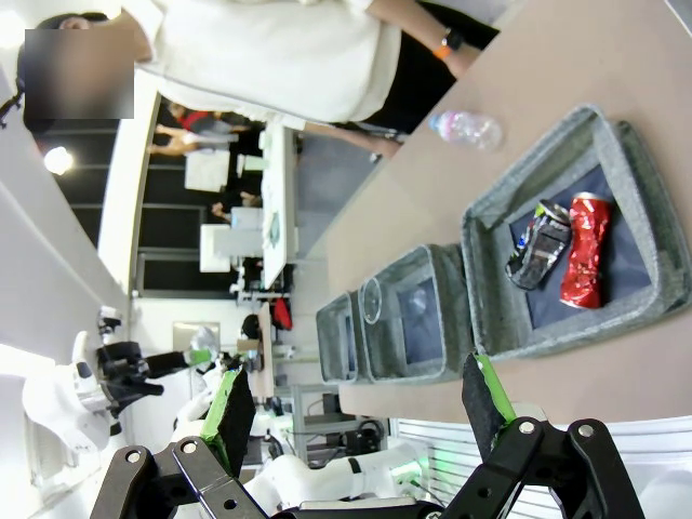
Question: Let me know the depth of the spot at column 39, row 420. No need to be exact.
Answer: 0.49 m

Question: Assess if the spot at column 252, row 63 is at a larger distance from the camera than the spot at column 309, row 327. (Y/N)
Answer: N

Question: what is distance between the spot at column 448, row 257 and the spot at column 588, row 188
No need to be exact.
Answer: 0.27 m

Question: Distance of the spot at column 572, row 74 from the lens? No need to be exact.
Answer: 0.42 m

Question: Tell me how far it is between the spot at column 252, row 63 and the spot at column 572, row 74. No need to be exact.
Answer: 0.62 m

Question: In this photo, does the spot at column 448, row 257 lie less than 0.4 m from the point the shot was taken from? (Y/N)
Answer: N

